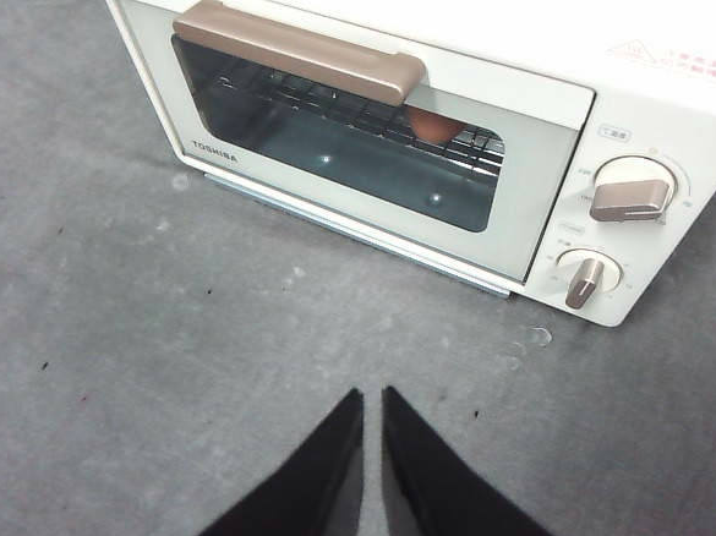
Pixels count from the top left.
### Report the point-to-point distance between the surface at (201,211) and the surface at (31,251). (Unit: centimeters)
13.5 centimetres

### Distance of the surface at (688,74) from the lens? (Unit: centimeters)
23.4 centimetres

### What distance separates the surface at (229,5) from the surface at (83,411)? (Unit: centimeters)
27.2 centimetres

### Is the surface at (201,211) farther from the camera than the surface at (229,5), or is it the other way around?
the surface at (201,211)

